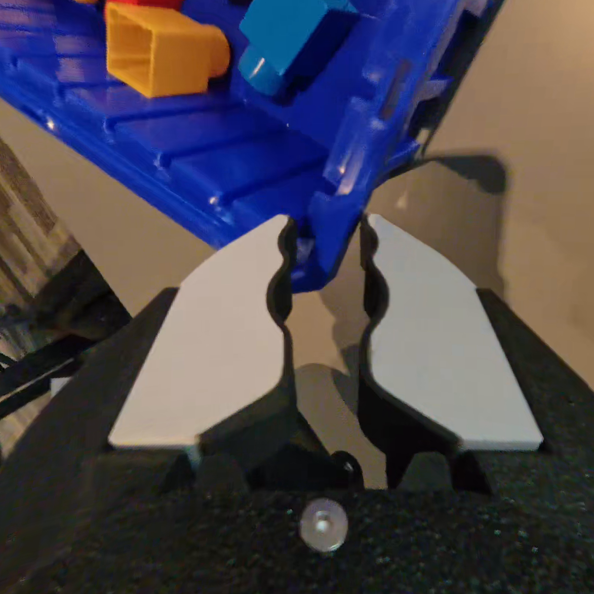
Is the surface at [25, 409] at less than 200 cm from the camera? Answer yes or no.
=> No
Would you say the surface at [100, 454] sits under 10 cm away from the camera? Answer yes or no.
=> Yes
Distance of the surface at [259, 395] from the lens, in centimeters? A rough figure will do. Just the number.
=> 7
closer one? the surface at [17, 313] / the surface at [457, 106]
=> surface at [457, 106]
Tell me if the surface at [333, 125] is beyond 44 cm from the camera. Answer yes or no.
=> No
